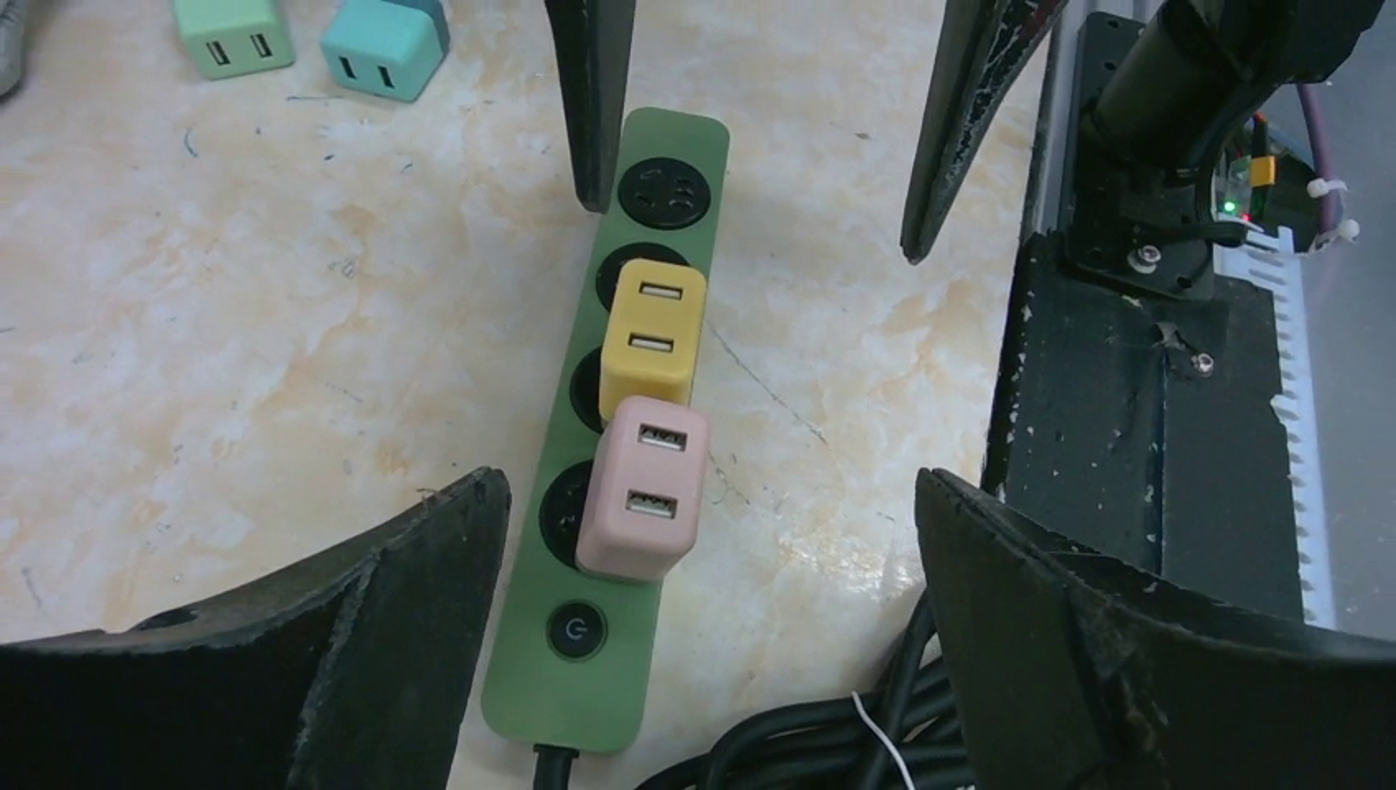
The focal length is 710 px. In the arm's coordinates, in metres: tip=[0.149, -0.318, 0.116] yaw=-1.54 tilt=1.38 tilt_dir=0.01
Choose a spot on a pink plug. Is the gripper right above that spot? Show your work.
Pink plug: at (637, 535)
Going straight down, the gripper lands at: (701, 533)
Error right in the picture ≈ -0.015 m
Error up in the picture ≈ -0.002 m
Picture right, in the arm's axes = (cos(yaw), sin(yaw)) = (cos(-1.54), sin(-1.54)) = (0.031, -1.000)
Picture up, in the arm's axes = (-sin(yaw), cos(yaw)) = (1.000, 0.031)
Move = error right × picture right + error up × picture up = -0.015 × (0.031, -1.000) + (-0.002) × (1.000, 0.031) = (-0.002, 0.015) m
Target = tip + move = (0.149, -0.318) + (-0.002, 0.015) = (0.147, -0.303) m
Length of the move = √((-0.002)² + 0.015²) = 0.015 m
Lined up (within 0.02 m)? 0.015 < 0.02, so yes
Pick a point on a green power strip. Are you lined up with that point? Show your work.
Green power strip: at (573, 641)
Going straight down, the gripper lands at: (701, 533)
Error right in the picture ≈ -0.034 m
Error up in the picture ≈ -0.018 m
Picture right, in the arm's axes = (cos(yaw), sin(yaw)) = (cos(-1.54), sin(-1.54)) = (0.031, -1.000)
Picture up, in the arm's axes = (-sin(yaw), cos(yaw)) = (1.000, 0.031)
Move = error right × picture right + error up × picture up = -0.034 × (0.031, -1.000) + (-0.018) × (1.000, 0.031) = (-0.019, 0.033) m
Target = tip + move = (0.149, -0.318) + (-0.019, 0.033) = (0.130, -0.285) m
Length of the move = √((-0.019)² + 0.033²) = 0.038 m
Lined up (within 0.02 m)? 0.038 ≥ 0.02, so no
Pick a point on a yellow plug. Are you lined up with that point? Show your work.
Yellow plug: at (660, 288)
Going straight down, the gripper lands at: (701, 533)
Error right in the picture ≈ -0.012 m
Error up in the picture ≈ 0.073 m
Picture right, in the arm's axes = (cos(yaw), sin(yaw)) = (cos(-1.54), sin(-1.54)) = (0.031, -1.000)
Picture up, in the arm's axes = (-sin(yaw), cos(yaw)) = (1.000, 0.031)
Move = error right × picture right + error up × picture up = -0.012 × (0.031, -1.000) + 0.073 × (1.000, 0.031) = (0.073, 0.014) m
Target = tip + move = (0.149, -0.318) + (0.073, 0.014) = (0.222, -0.304) m
Length of the move = √(0.073² + 0.014²) = 0.074 m
Lined up (within 0.02 m)? 0.074 ≥ 0.02, so no
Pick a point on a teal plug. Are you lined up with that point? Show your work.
Teal plug: at (386, 41)
Going straight down, the gripper lands at: (701, 533)
Error right in the picture ≈ -0.139 m
Error up in the picture ≈ 0.234 m
Picture right, in the arm's axes = (cos(yaw), sin(yaw)) = (cos(-1.54), sin(-1.54)) = (0.031, -1.000)
Picture up, in the arm's axes = (-sin(yaw), cos(yaw)) = (1.000, 0.031)
Move = error right × picture right + error up × picture up = -0.139 × (0.031, -1.000) + 0.234 × (1.000, 0.031) = (0.230, 0.146) m
Target = tip + move = (0.149, -0.318) + (0.230, 0.146) = (0.379, -0.172) m
Length of the move = √(0.230² + 0.146²) = 0.272 m
Lined up (within 0.02 m)? 0.272 ≥ 0.02, so no
